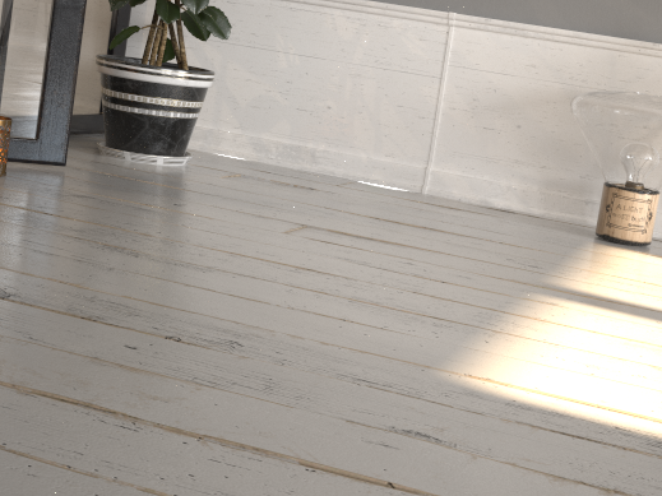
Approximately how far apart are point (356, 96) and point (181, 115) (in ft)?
2.08

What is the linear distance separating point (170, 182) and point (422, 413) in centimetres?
177

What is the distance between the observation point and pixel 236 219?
2.71m

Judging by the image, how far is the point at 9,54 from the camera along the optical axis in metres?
2.96

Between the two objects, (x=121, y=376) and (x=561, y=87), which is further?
(x=561, y=87)

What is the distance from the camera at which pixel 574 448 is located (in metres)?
1.43

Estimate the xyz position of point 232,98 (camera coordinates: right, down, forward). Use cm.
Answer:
(-34, -52, 392)

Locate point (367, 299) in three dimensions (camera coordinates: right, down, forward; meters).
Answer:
(0.07, 0.09, 2.08)

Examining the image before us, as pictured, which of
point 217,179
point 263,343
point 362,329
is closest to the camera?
point 263,343

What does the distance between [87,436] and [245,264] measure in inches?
38.8

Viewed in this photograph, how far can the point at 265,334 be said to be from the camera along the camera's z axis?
69.0 inches

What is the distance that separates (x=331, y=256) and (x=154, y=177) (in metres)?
0.92

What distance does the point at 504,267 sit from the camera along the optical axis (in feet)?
8.47

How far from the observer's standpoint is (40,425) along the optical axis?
1.28 meters

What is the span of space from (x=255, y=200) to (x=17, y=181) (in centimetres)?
60

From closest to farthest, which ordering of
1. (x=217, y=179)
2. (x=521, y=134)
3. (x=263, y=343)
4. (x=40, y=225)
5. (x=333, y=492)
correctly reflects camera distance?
1. (x=333, y=492)
2. (x=263, y=343)
3. (x=40, y=225)
4. (x=217, y=179)
5. (x=521, y=134)

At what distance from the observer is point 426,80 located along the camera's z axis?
3.67 m

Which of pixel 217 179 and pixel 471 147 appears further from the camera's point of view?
pixel 471 147

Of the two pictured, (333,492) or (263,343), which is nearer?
(333,492)

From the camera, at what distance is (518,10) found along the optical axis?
353 cm

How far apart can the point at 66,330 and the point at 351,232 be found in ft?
3.91

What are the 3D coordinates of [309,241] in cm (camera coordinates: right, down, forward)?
(-5, -2, 256)

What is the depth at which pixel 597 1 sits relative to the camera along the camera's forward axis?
3.44 metres
